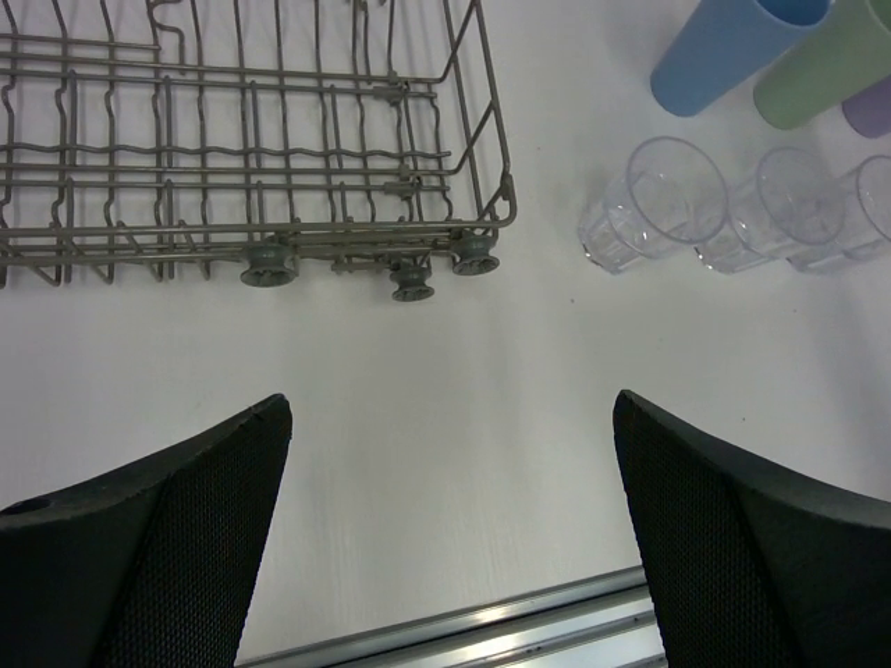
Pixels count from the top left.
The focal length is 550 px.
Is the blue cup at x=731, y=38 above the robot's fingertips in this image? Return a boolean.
true
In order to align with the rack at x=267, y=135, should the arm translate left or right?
left
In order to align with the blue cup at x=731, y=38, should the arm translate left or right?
right
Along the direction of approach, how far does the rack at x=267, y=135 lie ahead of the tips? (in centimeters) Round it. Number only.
29
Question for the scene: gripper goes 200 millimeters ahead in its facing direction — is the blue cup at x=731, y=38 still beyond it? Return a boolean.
true
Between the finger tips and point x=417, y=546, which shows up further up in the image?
the finger tips
